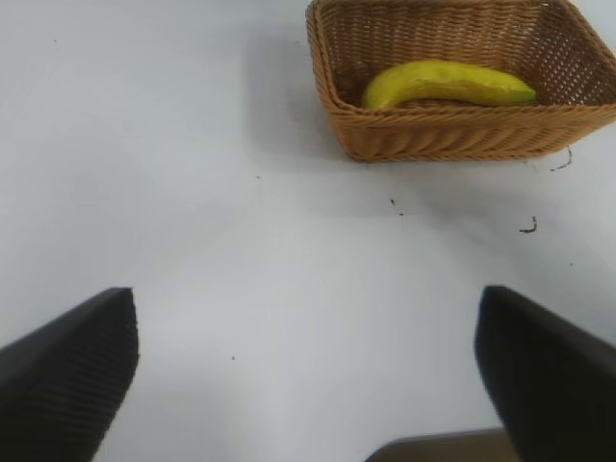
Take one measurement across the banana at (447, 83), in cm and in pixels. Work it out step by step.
True span ≈ 14.2 cm
Opposite edges: (367, 86), (524, 81)
Span in pixels = √((524 - 367)² + (86 - 81)²) = 157 px
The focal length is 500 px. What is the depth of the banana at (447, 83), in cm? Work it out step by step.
Distance = focal length × true span / span in pixels = 500 × 14.2 / 157 = 45.2 cm
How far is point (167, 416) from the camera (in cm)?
29.9
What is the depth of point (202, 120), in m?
0.45
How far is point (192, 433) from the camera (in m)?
0.29
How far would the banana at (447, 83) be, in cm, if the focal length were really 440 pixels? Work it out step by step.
Distance = focal length × true span / span in pixels = 440 × 14.2 / 157 = 39.8 cm
